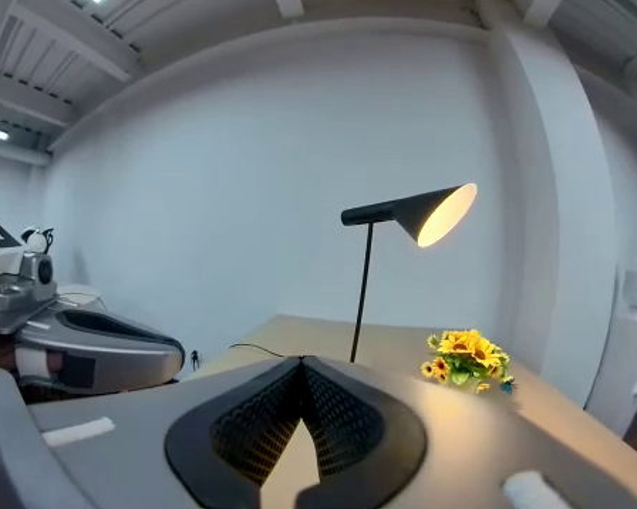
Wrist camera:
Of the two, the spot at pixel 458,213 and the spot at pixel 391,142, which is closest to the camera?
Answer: The spot at pixel 458,213.
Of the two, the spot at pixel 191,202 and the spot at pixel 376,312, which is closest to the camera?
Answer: The spot at pixel 376,312.
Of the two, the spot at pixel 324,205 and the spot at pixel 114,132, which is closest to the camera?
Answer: The spot at pixel 324,205.
